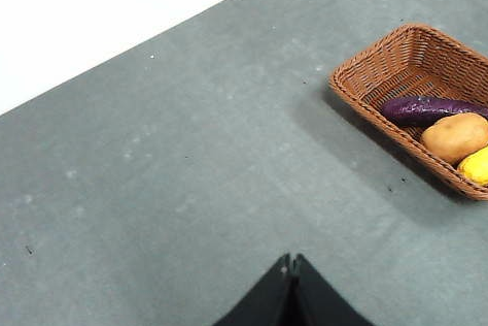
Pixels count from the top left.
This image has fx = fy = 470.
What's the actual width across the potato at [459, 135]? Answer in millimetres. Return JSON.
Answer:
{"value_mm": 80}
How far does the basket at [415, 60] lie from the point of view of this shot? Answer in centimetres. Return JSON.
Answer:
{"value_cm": 74.3}
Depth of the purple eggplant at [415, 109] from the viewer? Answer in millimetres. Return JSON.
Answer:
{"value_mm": 636}
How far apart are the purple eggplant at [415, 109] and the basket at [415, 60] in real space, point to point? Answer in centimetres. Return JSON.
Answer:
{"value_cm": 14.4}
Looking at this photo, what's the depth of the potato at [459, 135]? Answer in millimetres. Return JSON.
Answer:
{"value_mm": 585}
